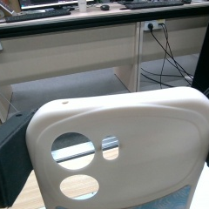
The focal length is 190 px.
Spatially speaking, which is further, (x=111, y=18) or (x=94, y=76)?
(x=94, y=76)

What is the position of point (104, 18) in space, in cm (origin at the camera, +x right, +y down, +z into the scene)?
(-0.2, -41.2, 89.7)

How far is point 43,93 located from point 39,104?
205 mm

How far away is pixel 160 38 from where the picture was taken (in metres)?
1.487

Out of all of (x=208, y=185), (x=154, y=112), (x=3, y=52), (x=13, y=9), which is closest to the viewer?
(x=154, y=112)

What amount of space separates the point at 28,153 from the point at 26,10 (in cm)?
168.8

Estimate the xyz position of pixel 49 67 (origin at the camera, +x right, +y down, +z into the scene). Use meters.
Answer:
(-0.412, -0.279, 1.425)

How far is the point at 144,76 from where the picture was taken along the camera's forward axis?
2.037 metres

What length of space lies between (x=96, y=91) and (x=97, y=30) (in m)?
0.676

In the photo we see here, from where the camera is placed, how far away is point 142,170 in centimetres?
8.7

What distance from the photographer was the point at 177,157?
0.284ft

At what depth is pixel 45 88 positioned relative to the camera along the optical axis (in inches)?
79.96

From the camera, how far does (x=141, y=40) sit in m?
1.468

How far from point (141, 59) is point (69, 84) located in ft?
2.817

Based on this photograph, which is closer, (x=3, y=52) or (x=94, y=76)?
(x=3, y=52)

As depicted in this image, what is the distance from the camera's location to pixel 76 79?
2.147 metres

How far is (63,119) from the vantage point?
0.075m
